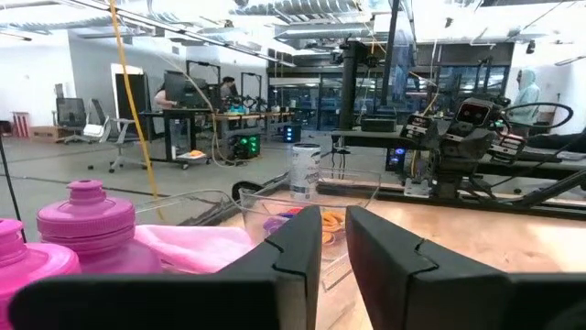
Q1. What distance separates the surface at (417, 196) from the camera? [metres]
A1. about 0.669 m

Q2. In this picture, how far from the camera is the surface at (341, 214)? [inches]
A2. about 22.9 in

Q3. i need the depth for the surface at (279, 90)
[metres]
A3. about 4.716 m

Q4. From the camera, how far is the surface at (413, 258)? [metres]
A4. about 0.062 m

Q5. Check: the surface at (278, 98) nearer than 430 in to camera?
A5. yes

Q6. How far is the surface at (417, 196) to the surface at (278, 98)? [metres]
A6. about 4.262 m

